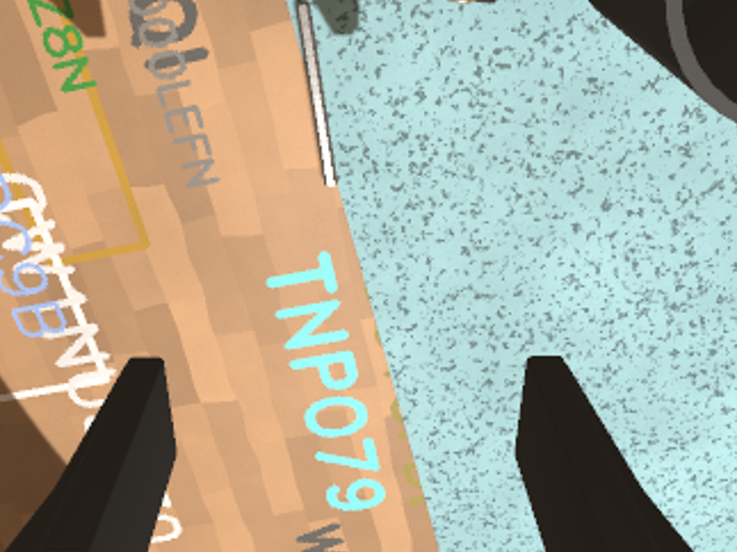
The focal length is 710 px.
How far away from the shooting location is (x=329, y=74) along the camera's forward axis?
224 mm

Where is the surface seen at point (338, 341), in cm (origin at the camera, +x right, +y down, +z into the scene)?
(-1.2, 2.5, 27.1)

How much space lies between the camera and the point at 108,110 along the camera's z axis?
8.93 inches

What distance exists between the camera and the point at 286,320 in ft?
0.87

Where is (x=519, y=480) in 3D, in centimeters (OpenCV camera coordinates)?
(6.2, 8.6, 30.4)

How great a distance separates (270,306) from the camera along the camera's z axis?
10.34 inches

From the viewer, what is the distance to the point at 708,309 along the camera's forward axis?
270 millimetres

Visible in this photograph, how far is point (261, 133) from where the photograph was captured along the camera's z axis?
0.764 ft

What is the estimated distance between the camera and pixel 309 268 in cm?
25.6

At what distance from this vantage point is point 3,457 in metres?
0.29

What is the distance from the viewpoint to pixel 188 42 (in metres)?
0.22
